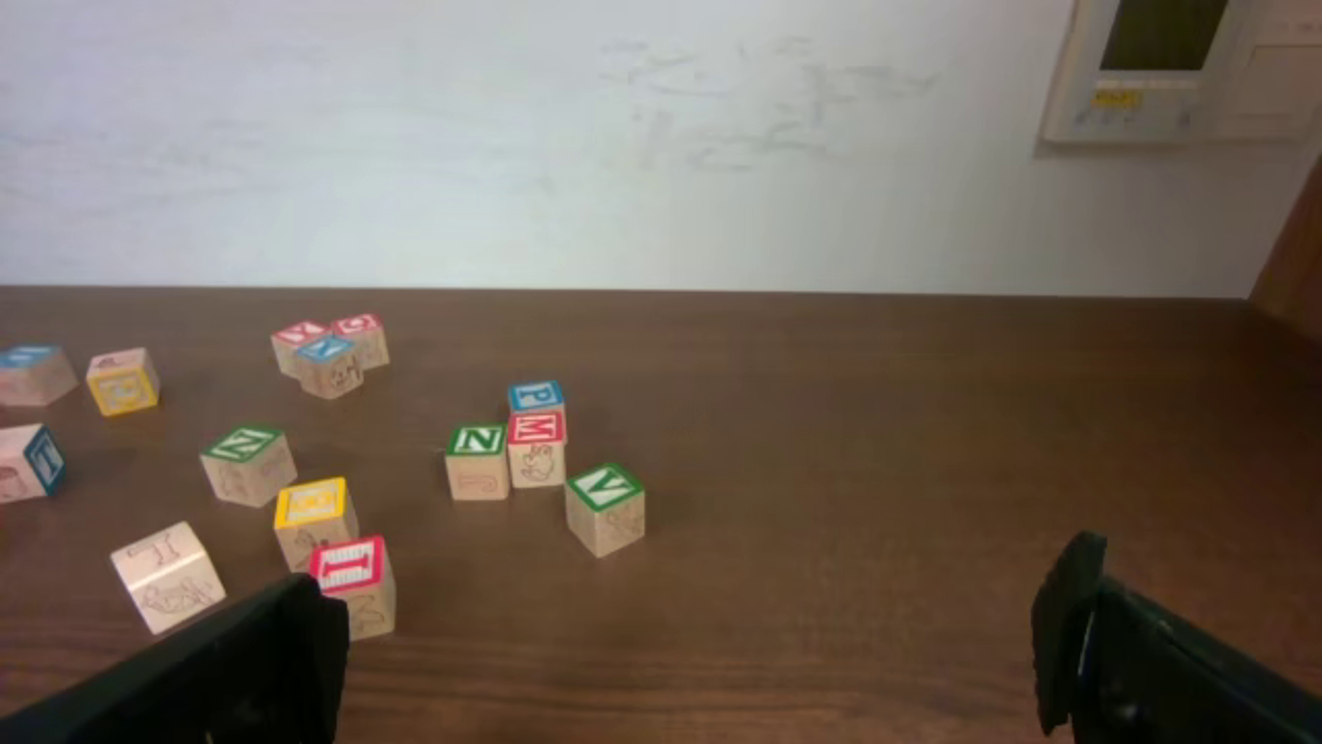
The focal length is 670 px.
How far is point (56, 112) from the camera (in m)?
0.546
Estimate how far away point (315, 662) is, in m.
0.084
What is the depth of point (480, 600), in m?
0.311
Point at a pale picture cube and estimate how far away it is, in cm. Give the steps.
Pixel: (250, 457)
Opposite edges: (233, 432), (267, 500)
Size in the image = sqrt((267 - 233)^2 + (500 - 432)^2) = 76 px
Real size: about 4.2 cm
Depth = focal length * real size / size in the image = 670 * 4.2 / 76 = 37.0 cm
